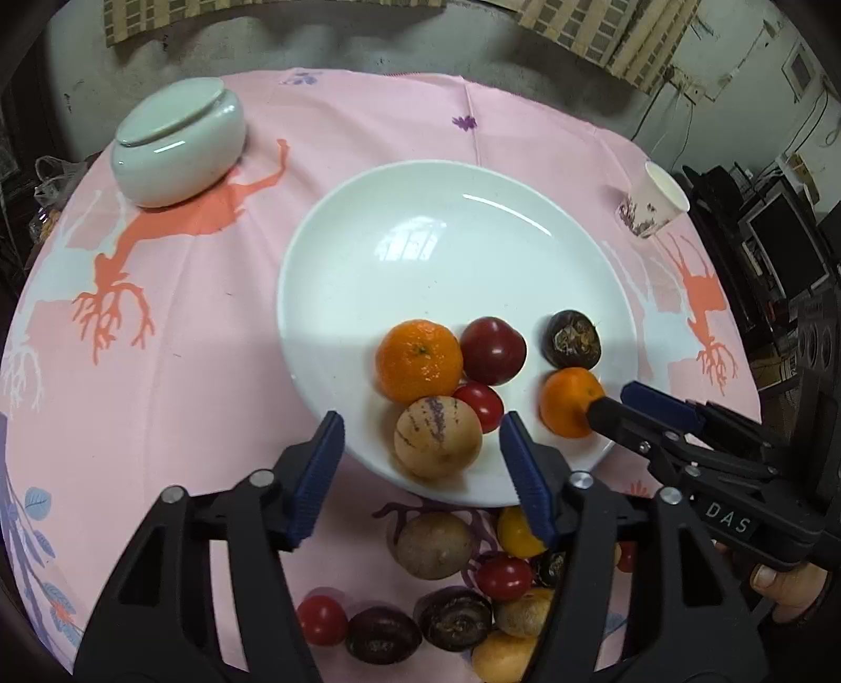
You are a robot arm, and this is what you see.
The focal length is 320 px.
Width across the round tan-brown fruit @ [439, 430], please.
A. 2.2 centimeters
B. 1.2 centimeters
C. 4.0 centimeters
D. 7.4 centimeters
C.
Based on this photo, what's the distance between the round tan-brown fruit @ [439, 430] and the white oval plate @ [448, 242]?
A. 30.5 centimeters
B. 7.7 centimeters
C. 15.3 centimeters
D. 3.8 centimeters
C.
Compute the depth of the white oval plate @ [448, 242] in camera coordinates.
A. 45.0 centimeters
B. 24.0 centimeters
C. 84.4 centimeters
B.
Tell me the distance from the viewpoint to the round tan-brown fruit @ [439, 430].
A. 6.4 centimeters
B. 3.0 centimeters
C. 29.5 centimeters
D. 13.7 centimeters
D.
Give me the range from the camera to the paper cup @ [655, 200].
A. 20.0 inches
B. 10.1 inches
B.
